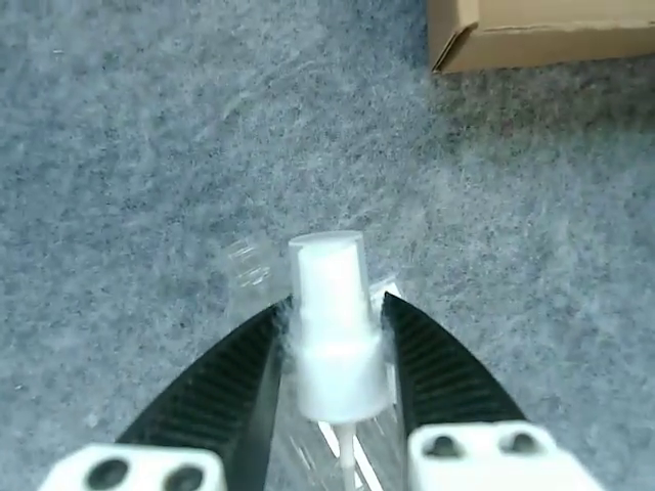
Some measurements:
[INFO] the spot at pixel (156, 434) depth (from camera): 83 millimeters
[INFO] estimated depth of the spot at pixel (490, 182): 165 millimeters
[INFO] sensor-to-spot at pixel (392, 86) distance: 163 millimeters
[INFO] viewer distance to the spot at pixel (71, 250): 172 millimeters
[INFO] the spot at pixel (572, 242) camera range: 165 millimeters
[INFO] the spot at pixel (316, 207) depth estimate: 167 millimeters
